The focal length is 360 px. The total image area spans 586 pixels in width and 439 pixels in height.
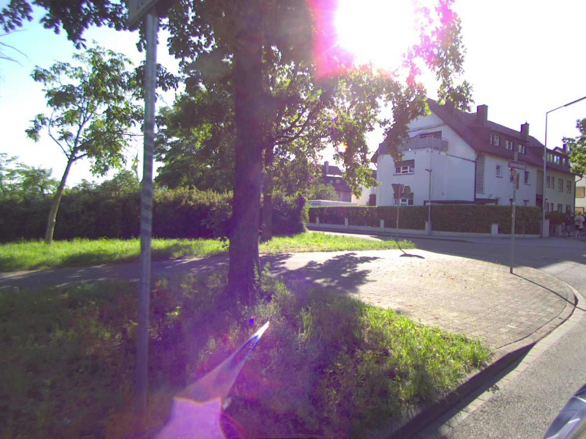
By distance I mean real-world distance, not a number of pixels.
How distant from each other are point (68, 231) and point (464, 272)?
15.2m

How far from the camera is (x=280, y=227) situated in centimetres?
2157

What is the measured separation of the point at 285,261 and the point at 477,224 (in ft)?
64.6

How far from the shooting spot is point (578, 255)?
522 inches

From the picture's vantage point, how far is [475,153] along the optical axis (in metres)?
29.4

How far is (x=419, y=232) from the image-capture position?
27.0 meters

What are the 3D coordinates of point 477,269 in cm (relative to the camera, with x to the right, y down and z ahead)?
(473, 123, 935)

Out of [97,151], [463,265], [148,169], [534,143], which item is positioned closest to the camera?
[148,169]

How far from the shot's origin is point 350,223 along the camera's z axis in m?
33.4

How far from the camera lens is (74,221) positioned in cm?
1567

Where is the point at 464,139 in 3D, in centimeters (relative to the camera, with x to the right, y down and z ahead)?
(1426, -636, 3015)

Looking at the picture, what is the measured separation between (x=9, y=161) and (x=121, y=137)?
81.9 m

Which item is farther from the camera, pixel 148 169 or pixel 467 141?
pixel 467 141

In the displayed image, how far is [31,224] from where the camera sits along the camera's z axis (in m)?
15.3

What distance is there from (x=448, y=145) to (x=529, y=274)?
2467cm

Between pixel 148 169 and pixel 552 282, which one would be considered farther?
pixel 552 282

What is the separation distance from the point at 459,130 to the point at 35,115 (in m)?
29.0

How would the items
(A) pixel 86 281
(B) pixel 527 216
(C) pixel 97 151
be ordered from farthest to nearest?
(B) pixel 527 216, (C) pixel 97 151, (A) pixel 86 281

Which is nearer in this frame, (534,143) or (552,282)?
(552,282)

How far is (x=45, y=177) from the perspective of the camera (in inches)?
1278

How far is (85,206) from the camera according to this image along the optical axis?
53.9 feet

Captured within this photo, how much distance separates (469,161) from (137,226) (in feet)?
84.2

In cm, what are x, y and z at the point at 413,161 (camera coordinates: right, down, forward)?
(1039, -481, 3123)
